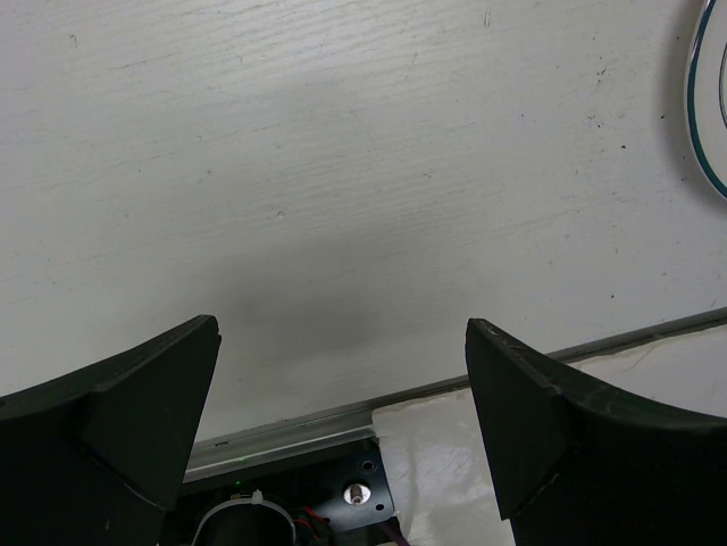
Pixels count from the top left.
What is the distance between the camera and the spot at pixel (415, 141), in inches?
9.3 inches
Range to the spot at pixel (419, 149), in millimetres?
237 millimetres
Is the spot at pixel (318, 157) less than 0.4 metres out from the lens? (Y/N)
Y
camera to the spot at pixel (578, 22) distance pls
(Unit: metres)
0.221 metres
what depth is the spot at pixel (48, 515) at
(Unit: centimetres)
7.2 centimetres
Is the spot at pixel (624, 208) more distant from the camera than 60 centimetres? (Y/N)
N
